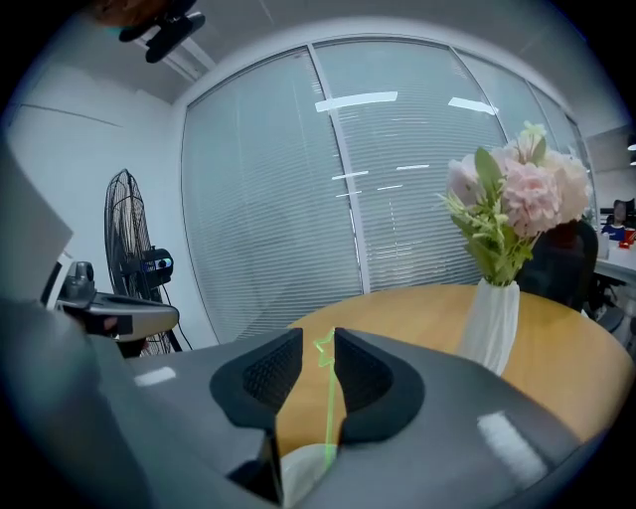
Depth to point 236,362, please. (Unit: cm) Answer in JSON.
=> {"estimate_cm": 5.4}
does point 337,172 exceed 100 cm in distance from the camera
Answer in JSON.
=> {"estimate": false}
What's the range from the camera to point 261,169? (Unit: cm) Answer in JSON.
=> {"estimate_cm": 70.4}
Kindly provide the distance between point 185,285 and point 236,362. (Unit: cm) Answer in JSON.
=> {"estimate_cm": 116.3}
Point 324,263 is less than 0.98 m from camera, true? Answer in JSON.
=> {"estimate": true}
